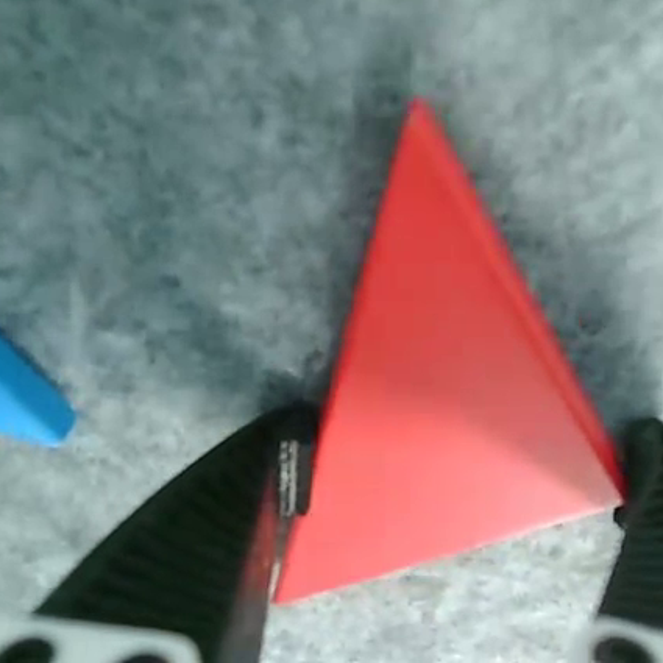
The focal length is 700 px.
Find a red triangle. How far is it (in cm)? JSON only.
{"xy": [462, 440], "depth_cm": 10.5}
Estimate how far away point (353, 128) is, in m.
0.090
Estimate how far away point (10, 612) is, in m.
0.148
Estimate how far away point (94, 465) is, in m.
0.124
